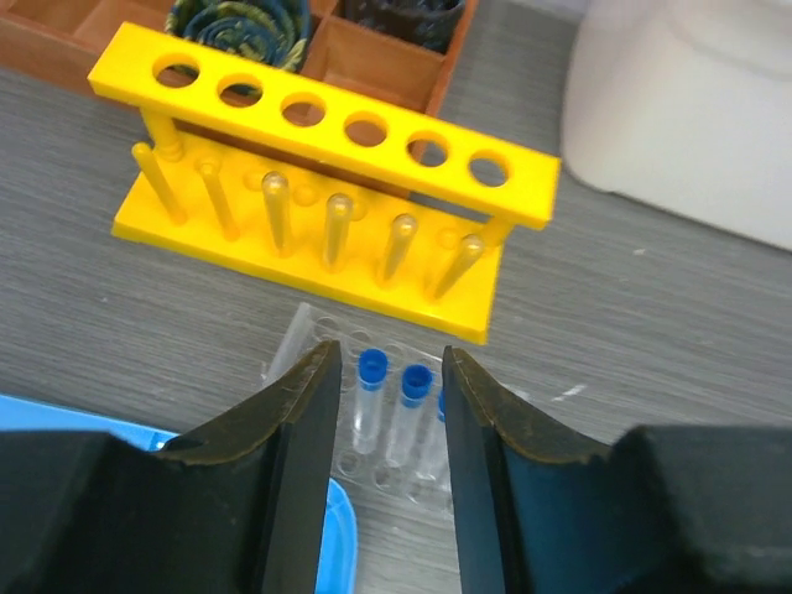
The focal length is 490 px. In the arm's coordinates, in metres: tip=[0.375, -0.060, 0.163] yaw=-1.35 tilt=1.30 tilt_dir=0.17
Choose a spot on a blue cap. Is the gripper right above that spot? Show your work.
Blue cap: pixel (416, 380)
Spot straight below the gripper: (342, 425)
Offset right in the image ~ 0.023 m
Offset up in the image ~ 0.008 m
Image right, in the arm's axes = (cos(yaw), sin(yaw)) = (cos(-1.35), sin(-1.35)) = (0.219, -0.976)
Image up, in the arm's axes = (-sin(yaw), cos(yaw)) = (0.976, 0.219)
Move = offset right * image right + offset up * image up = 0.023 * (0.219, -0.976) + 0.008 * (0.976, 0.219) = (0.013, -0.021) m
Goal = tip + move = (0.375, -0.060) + (0.013, -0.021) = (0.388, -0.081) m
Length of the move = sqrt(0.013**2 + (-0.021)**2) = 0.025 m
Lined up (within 0.02 m)? 0.025 >= 0.02, so no
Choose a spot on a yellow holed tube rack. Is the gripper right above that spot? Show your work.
Yellow holed tube rack: pixel (256, 215)
Spot straight below the gripper: (342, 425)
Offset right in the image ~ -0.061 m
Offset up in the image ~ 0.118 m
Image right, in the arm's axes = (cos(yaw), sin(yaw)) = (cos(-1.35), sin(-1.35)) = (0.219, -0.976)
Image up, in the arm's axes = (-sin(yaw), cos(yaw)) = (0.976, 0.219)
Move = offset right * image right + offset up * image up = -0.061 * (0.219, -0.976) + 0.118 * (0.976, 0.219) = (0.102, 0.085) m
Goal = tip + move = (0.375, -0.060) + (0.102, 0.085) = (0.477, 0.025) m
Length of the move = sqrt(0.102**2 + 0.085**2) = 0.133 m
Lined up (within 0.02 m)? 0.133 >= 0.02, so no
